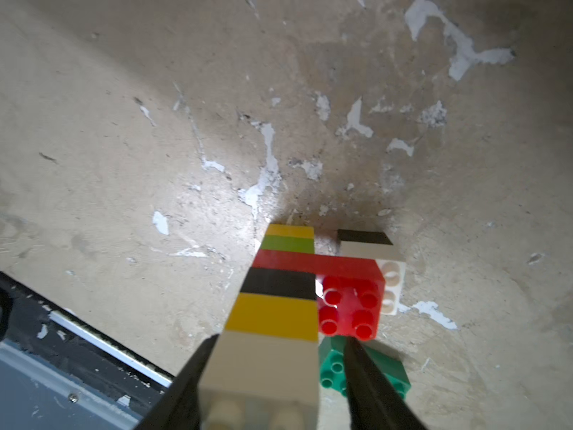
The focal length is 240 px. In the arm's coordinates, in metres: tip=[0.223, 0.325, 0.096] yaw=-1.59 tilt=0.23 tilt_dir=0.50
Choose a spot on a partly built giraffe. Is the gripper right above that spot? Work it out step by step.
Partly built giraffe: pixel (278, 282)
Spot straight below the gripper: (292, 256)
Gap right in the image ~ -0.002 m
Gap up in the image ~ 0.019 m (as if seen from straight overhead; perspective puts the point's pixel below the landing spot)
Image right, in the arm's axes = (cos(yaw), sin(yaw)) = (cos(-1.59), sin(-1.59)) = (-0.019, -1.000)
Image up, in the arm's axes = (-sin(yaw), cos(yaw)) = (1.000, -0.019)
Move = gap right * image right + gap up * image up = -0.002 * (-0.019, -1.000) + 0.019 * (1.000, -0.019) = (0.019, 0.002) m
New position = tip + move = (0.223, 0.325) + (0.019, 0.002) = (0.242, 0.327) m
Length of the move = sqrt(0.019**2 + 0.002**2) = 0.019 m
Lined up (within 0.02 m)? 0.019 < 0.02, so yes
